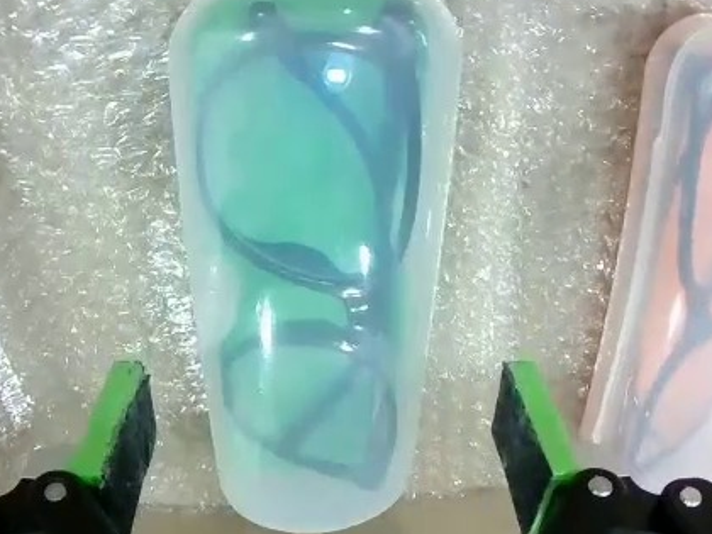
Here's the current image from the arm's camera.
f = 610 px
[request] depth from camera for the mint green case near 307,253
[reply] 142 millimetres
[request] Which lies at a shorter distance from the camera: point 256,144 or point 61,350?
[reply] Point 256,144
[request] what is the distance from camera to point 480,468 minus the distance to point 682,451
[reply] 34 millimetres
